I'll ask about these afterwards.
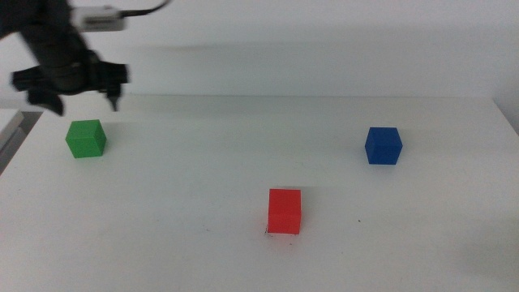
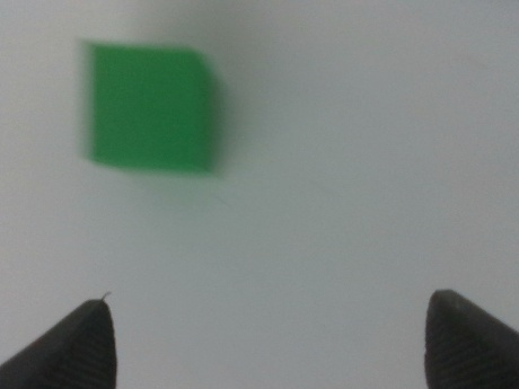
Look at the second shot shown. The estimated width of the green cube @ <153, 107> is 49 millimetres.
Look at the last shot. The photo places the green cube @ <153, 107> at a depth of 205 millimetres.
